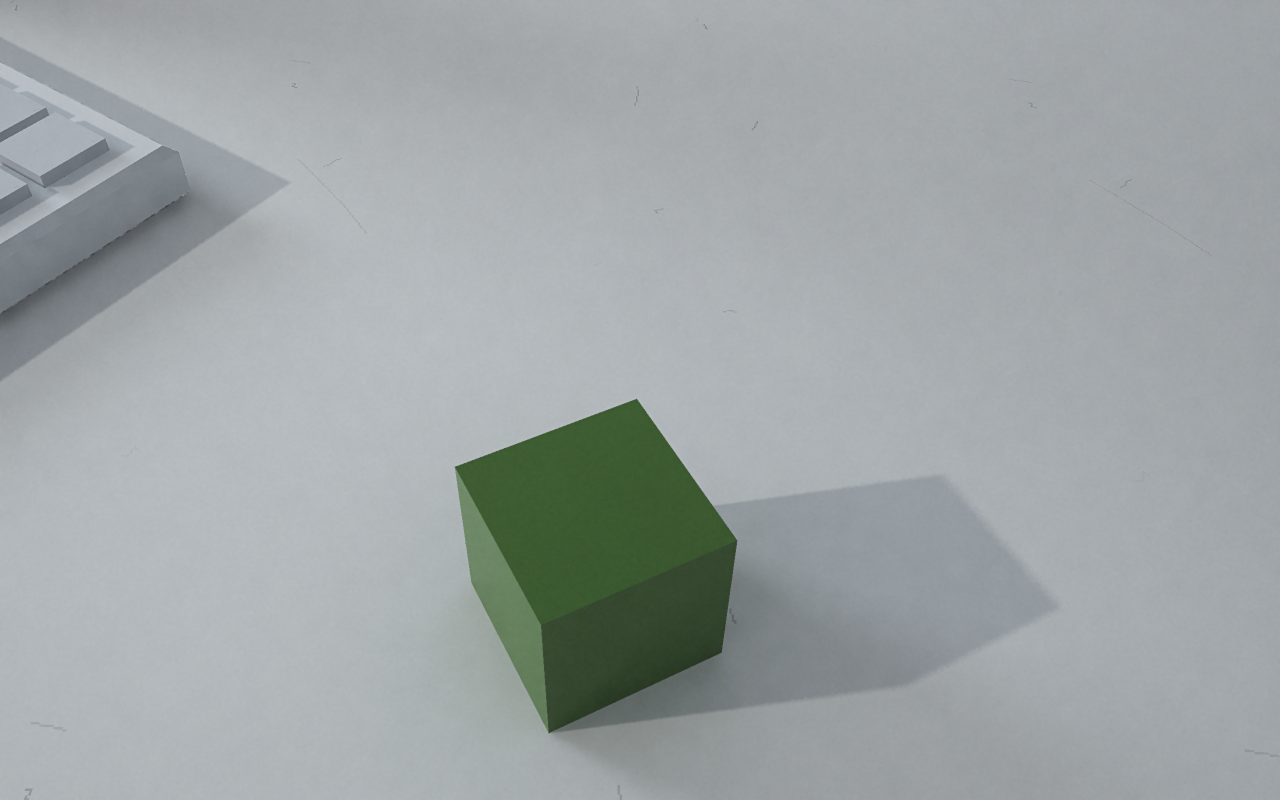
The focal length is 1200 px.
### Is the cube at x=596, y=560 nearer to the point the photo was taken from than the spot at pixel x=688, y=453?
Yep

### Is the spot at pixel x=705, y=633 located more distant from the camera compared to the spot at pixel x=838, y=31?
Nope

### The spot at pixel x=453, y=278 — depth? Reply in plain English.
24.7 centimetres, roughly.

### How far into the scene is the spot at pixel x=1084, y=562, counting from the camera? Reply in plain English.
Around 20.2 centimetres.

